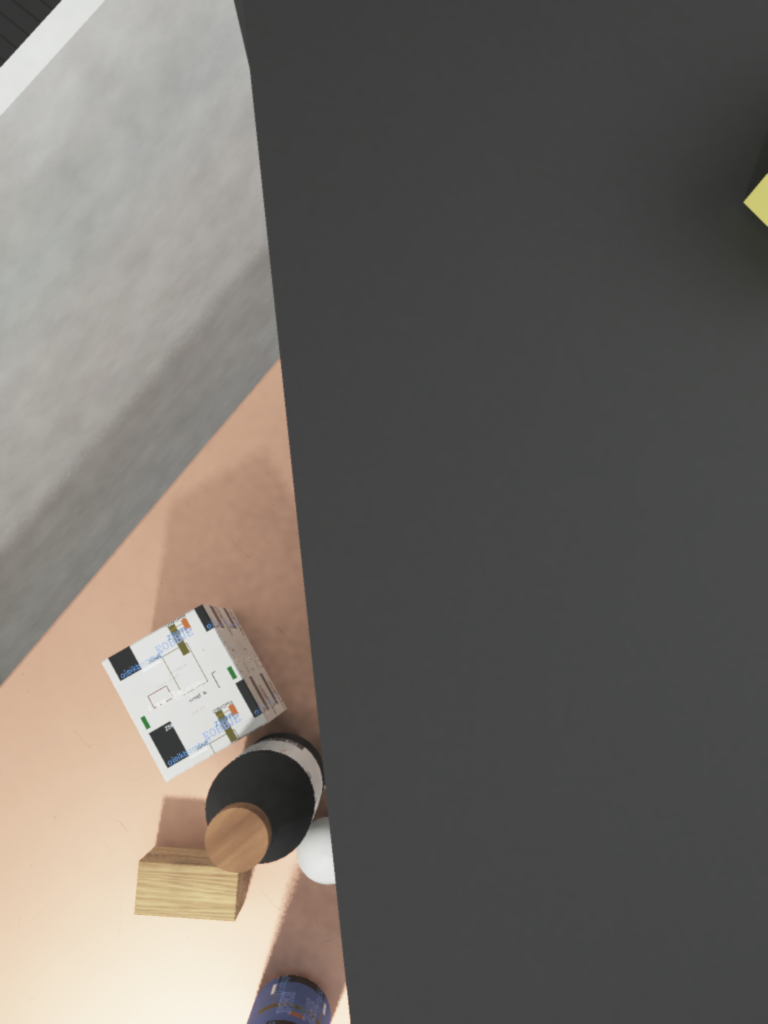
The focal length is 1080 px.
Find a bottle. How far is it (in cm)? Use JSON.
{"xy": [263, 802], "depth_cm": 54.4}
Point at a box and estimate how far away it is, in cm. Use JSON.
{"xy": [194, 688], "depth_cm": 62.2}
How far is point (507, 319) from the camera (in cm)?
19.9
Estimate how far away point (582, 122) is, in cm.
20.3
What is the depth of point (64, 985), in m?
0.72
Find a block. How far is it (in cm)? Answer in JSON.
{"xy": [187, 886], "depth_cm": 68.2}
